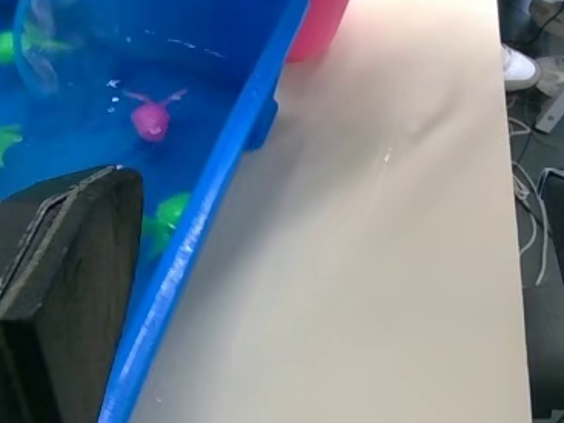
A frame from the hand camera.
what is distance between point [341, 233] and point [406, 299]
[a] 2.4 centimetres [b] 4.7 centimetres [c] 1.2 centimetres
b
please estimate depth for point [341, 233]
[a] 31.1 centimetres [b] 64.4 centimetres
a
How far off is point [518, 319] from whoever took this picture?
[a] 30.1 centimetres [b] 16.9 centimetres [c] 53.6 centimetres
a
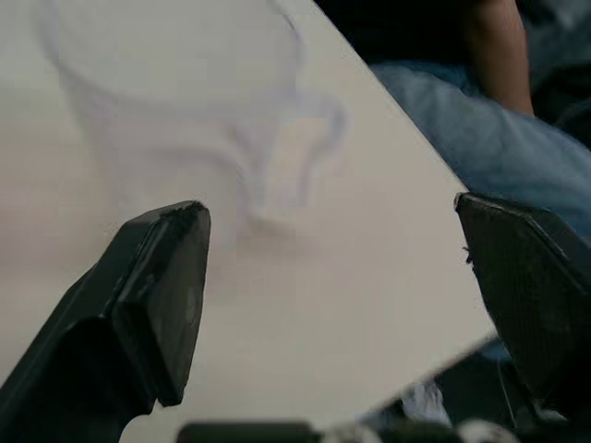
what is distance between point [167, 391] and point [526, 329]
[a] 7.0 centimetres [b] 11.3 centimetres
a
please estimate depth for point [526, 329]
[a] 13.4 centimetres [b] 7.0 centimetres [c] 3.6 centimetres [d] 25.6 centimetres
b
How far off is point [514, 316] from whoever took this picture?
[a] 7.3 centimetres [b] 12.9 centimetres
a
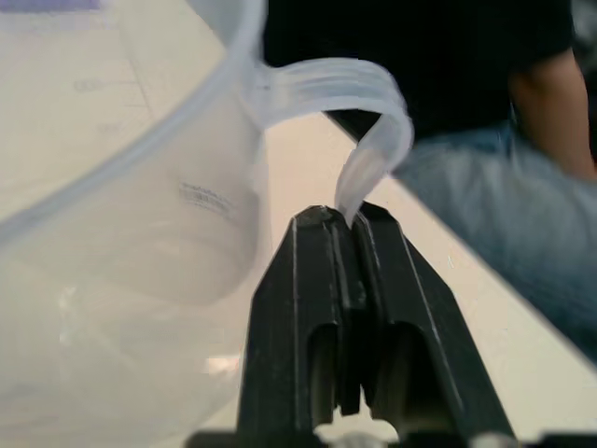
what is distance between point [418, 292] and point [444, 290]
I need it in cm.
0.5 centimetres
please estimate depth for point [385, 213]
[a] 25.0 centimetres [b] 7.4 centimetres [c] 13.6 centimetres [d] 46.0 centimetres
b
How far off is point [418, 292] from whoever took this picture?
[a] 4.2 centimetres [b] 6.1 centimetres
b
